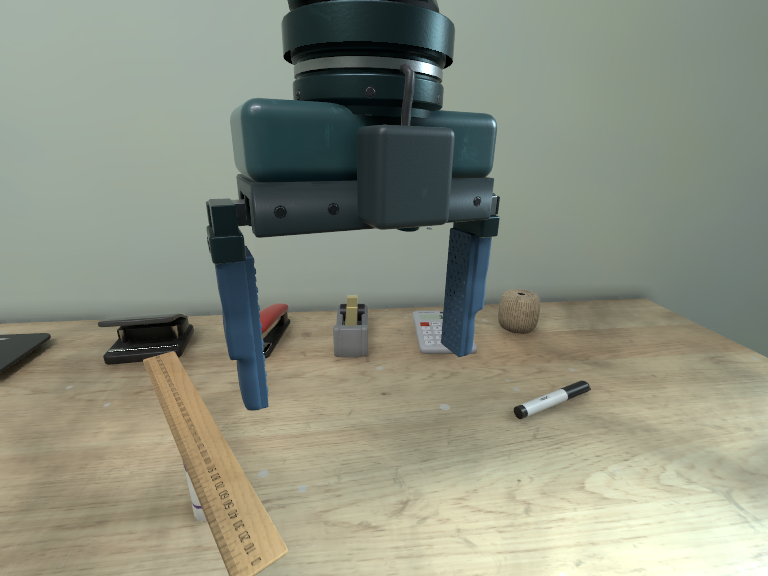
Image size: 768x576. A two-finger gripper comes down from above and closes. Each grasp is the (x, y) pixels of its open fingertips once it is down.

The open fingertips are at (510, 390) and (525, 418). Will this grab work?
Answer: No

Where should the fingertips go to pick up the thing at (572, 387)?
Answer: [[542, 391], [571, 412]]

